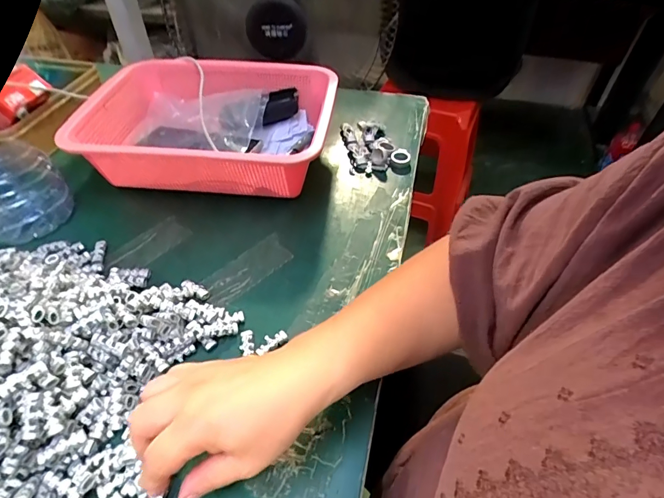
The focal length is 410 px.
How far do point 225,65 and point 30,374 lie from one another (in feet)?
1.479

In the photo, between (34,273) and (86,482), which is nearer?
(86,482)

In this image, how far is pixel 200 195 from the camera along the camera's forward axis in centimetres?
49.1

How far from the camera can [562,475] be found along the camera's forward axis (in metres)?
0.169

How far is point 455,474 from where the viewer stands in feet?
0.722

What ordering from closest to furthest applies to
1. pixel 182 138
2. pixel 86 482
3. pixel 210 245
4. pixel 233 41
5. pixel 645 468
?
pixel 645 468 < pixel 86 482 < pixel 210 245 < pixel 182 138 < pixel 233 41

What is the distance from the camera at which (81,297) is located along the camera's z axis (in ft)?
1.147

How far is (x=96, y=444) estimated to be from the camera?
30.3cm

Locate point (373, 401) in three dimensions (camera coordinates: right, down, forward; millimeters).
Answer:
(33, 123, 328)

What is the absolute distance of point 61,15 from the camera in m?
1.633

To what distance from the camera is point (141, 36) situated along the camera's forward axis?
573 millimetres

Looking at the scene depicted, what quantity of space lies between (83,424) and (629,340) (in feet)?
1.155

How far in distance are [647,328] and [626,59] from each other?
7.788 ft

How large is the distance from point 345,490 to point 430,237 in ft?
4.010

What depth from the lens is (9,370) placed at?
295 mm

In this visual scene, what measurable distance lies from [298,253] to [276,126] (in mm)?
202

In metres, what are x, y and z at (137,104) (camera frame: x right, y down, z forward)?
(-0.267, -0.199, 0.560)

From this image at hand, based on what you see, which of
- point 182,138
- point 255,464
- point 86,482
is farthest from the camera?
point 182,138

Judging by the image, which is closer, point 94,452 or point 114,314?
point 94,452

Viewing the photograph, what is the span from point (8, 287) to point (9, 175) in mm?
176

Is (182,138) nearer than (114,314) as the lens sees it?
No

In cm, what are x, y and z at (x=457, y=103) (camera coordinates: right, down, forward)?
(34.2, -39.6, 111.0)

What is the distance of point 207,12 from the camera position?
685mm
